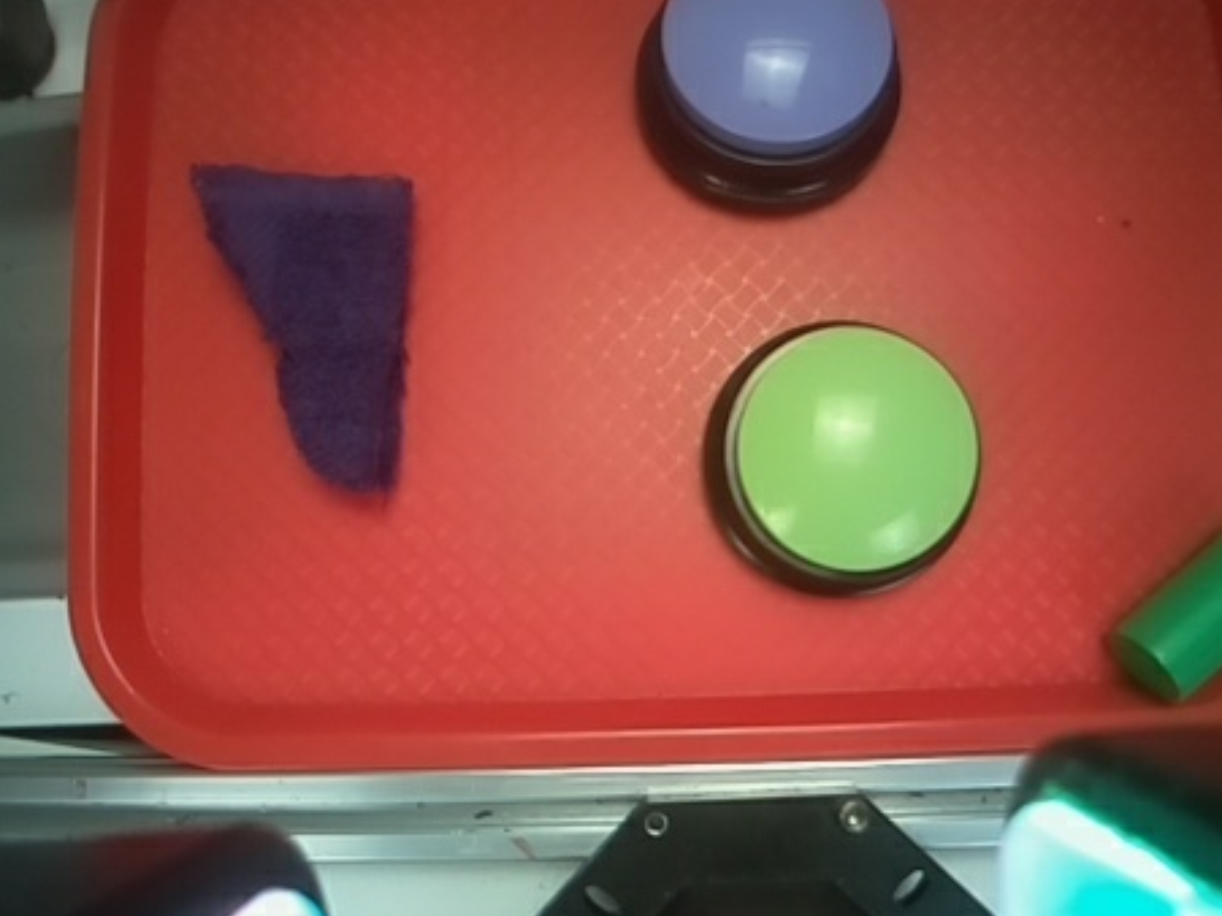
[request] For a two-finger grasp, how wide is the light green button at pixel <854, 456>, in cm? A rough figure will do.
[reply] 7 cm wide.
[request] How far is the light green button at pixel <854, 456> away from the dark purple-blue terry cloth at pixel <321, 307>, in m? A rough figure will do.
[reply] Best guess: 0.18 m.
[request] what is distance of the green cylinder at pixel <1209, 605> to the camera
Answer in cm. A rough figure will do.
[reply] Close to 28 cm.
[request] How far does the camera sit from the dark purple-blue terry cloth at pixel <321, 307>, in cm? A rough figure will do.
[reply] Close to 29 cm.
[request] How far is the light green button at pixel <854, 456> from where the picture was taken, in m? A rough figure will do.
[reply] Somewhere near 0.26 m.
